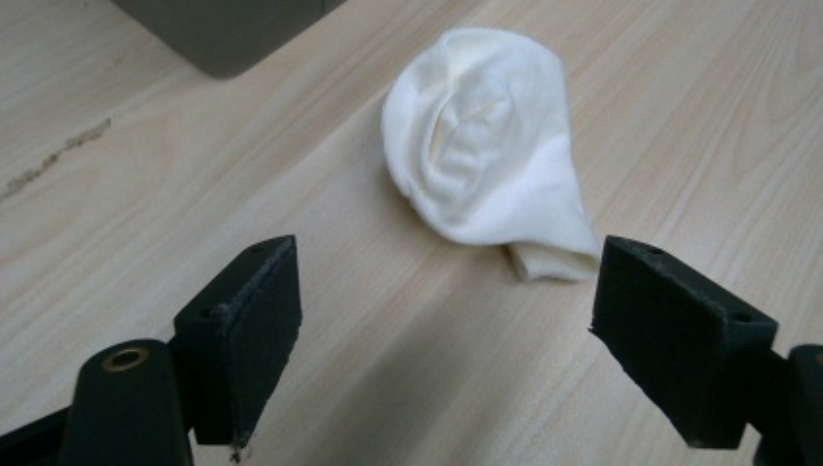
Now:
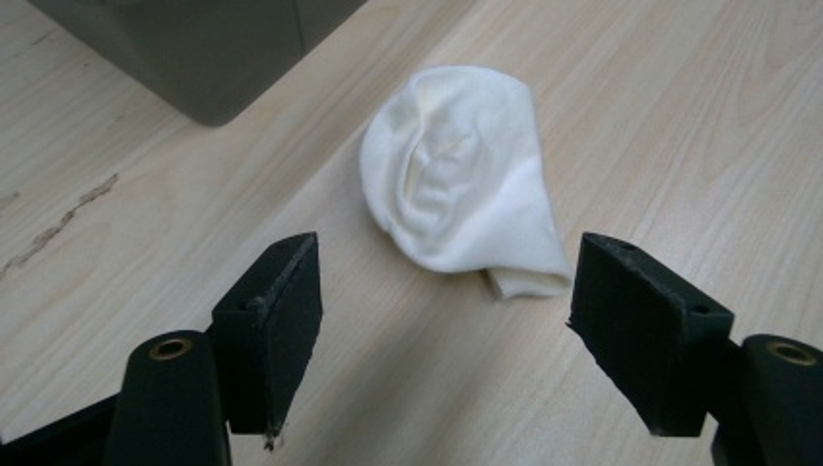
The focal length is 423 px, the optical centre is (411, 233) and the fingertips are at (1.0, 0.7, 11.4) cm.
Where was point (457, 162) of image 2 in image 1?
[489, 125]
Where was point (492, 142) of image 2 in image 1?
[523, 112]
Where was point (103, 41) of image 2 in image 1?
out of view
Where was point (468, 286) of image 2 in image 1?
[490, 263]
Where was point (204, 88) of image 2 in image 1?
[216, 30]
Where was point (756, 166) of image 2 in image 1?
[786, 164]
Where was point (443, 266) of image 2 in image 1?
[466, 238]
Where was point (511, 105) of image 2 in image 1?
[544, 77]
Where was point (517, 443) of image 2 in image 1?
[538, 437]
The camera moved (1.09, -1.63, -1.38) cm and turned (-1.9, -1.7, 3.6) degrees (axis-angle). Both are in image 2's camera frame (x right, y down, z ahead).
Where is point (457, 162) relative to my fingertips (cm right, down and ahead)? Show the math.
In image 1: (489, 125)
Lens distortion: small
Corrected for the turn = (489, 125) rotated by (1.9, 1.7, -3.6) degrees = (495, 104)
Disparity in y = 104 − 162 = -58 px
Pixels from centre = 104 − 233 = -129 px
Depth = (focal length × move down − pixels from centre × move ahead) / disparity = (423 × (-1.63) − (-129) × (-1.38)) / (-58) = (-689.49 − 178.02) / (-58) = -867.51 / (-58) = 15.0 cm
Right of the camera = (x − centre x) × depth / focal length = (457 − 411) × 15.0 / 423 = 1.6 cm
Down from the camera = (y − centre y) × depth / focal length = (162 − 233) × 15.0 / 423 = -2.5 cm
Offset = (right, down, depth) − fingertips = (1.6, -2.5, 15.0) − (1.0, 0.7, 11.4) = (0.6, -3.2, 3.6) cm
Would closing now pinch that exact spot? no
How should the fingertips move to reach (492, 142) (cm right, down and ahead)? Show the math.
In image 1: (523, 112)
Lens distortion: small
Corrected for the turn = (523, 112) rotated by (1.9, 1.7, -3.6) degrees = (529, 88)
Disparity in y = 88 − 142 = -54 px
Pixels from centre = 88 − 233 = -145 px
Depth = (focal length × move down − pixels from centre × move ahead) / disparity = (423 × (-1.63) − (-145) × (-1.38)) / (-54) = (-689.49 − 200.1) / (-54) = -889.59 / (-54) = 16.5 cm
Right of the camera = (x − centre x) × depth / focal length = (492 − 411) × 16.5 / 423 = 3.2 cm
Down from the camera = (y − centre y) × depth / focal length = (142 − 233) × 16.5 / 423 = -3.5 cm
Offset = (right, down, depth) − fingertips = (3.2, -3.5, 16.5) − (1.0, 0.7, 11.4) = (2.2, -4.2, 5.1) cm
Would closing now pinch that exact spot? no
